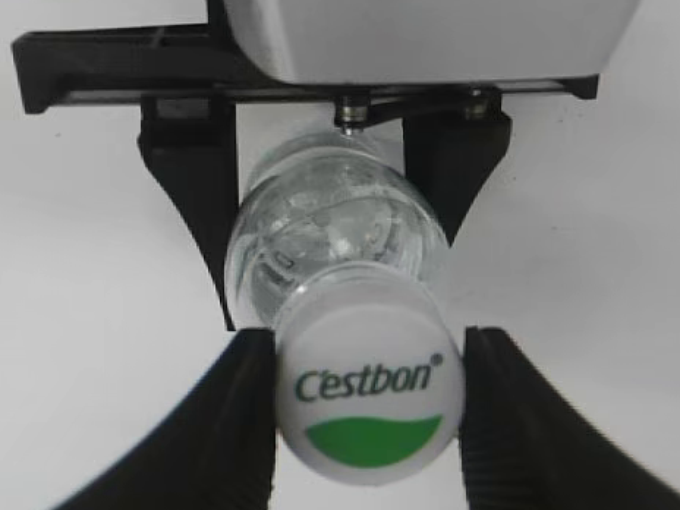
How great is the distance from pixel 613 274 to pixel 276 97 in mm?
171

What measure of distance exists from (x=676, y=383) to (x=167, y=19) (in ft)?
0.84

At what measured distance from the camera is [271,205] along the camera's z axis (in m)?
0.17

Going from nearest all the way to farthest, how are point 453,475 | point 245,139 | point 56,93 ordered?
point 56,93 → point 245,139 → point 453,475

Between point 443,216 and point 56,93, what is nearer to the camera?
point 56,93

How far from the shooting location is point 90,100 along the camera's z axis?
0.20 meters

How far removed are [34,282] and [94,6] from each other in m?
0.11

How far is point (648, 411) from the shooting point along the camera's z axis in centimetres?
30.9

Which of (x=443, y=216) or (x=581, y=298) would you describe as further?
(x=581, y=298)

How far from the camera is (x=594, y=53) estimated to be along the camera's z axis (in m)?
0.12

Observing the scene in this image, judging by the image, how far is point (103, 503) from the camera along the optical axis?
0.07m

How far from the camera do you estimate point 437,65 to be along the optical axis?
0.388 feet

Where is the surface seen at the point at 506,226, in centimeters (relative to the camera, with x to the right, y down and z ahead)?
(6.8, -1.2, 29.0)

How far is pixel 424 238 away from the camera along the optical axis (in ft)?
0.55

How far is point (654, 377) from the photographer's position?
30.6 cm

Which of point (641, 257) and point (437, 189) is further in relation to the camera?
point (641, 257)

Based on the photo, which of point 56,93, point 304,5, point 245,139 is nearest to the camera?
point 304,5

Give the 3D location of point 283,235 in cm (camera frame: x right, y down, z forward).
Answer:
(-1.3, -0.5, 16.7)

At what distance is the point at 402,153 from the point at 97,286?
5.06 inches

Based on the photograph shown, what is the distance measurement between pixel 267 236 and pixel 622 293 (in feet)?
0.62

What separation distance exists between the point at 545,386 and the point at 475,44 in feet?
0.18

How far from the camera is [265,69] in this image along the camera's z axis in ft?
0.39

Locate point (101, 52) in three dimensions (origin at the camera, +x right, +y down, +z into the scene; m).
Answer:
(-0.059, -0.051, 0.183)
